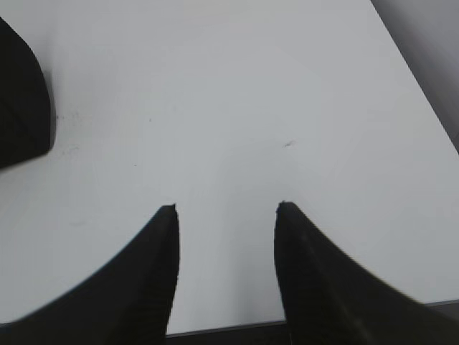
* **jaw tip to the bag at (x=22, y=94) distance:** 33.5 centimetres.
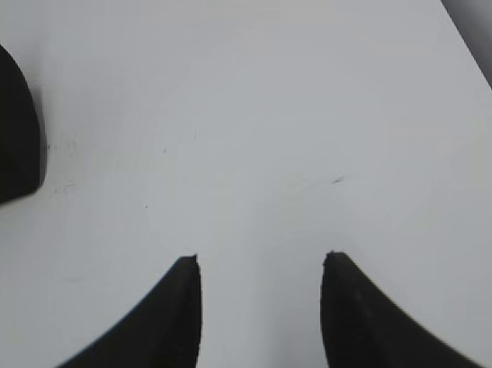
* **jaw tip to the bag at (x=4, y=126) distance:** 33.0 centimetres.
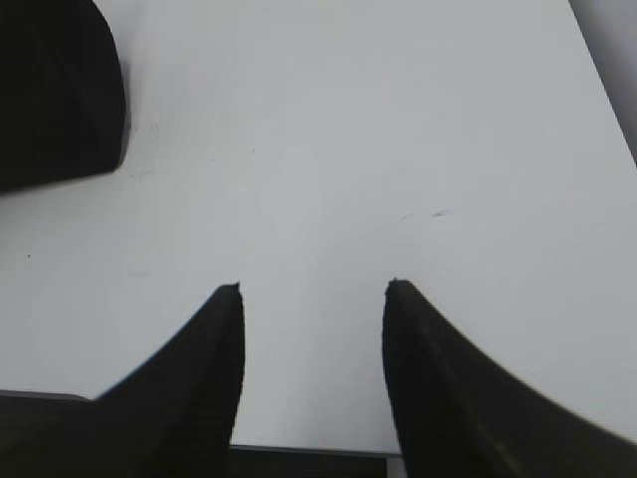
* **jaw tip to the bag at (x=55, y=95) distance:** 31.1 centimetres.
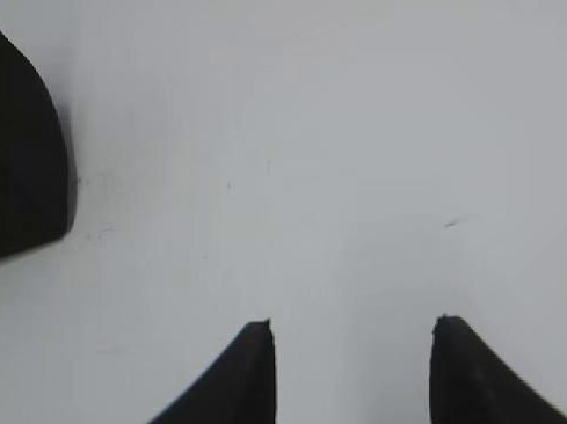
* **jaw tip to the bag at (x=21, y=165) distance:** 32.4 centimetres.
